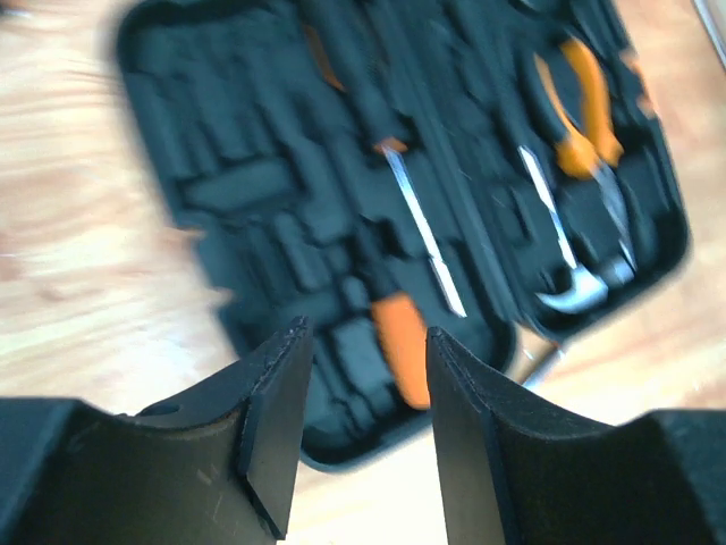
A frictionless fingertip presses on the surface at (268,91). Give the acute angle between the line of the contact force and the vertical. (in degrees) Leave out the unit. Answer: 4
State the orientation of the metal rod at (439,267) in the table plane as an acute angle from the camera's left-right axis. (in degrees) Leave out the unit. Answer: 65
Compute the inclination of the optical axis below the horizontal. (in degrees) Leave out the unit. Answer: 74
